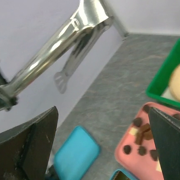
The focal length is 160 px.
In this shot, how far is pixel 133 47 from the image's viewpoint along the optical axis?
77.3 cm

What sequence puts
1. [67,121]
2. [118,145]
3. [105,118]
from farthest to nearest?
[67,121] → [105,118] → [118,145]

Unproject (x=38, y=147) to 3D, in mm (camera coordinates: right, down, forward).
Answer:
(-34, 38, 110)

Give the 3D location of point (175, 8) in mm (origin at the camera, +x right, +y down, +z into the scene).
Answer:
(310, -297, 555)

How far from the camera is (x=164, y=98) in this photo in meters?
0.449

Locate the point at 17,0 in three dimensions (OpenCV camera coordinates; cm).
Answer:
(-27.8, -34.5, 64.3)

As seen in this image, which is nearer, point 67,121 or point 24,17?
point 24,17

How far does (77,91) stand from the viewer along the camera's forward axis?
0.899 meters

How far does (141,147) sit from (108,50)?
603 mm

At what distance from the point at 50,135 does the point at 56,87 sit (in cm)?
71.3

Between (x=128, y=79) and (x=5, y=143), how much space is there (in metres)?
0.638

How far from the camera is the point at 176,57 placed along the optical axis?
20.71 inches

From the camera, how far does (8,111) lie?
755 millimetres

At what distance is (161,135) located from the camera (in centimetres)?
11.4

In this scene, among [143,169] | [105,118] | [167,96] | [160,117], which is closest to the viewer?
[160,117]

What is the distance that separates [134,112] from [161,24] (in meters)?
0.410

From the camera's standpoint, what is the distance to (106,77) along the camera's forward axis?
784 millimetres

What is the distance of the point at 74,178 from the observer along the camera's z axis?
580 millimetres

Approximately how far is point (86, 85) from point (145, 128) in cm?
44.9

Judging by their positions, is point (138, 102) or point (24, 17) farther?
point (24, 17)

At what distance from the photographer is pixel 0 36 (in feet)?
2.142

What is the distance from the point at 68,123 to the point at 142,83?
39.6 centimetres

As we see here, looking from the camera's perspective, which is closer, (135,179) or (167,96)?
(135,179)
